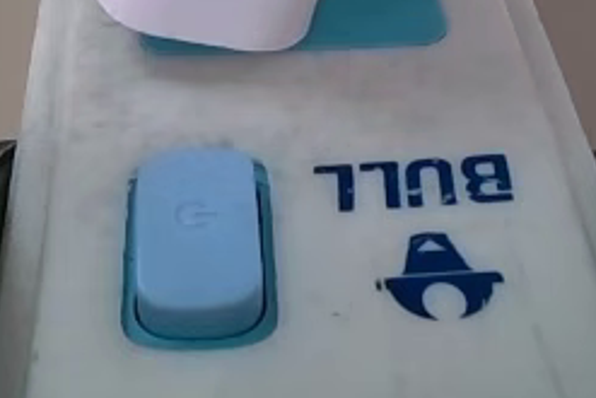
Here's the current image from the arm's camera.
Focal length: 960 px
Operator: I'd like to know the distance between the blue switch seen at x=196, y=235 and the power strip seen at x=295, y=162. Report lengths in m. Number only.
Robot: 0.013
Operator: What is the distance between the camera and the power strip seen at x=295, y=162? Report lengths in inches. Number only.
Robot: 3.5
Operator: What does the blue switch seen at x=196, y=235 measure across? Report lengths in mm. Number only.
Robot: 12
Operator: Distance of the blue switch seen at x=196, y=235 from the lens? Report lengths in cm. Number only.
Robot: 8.0
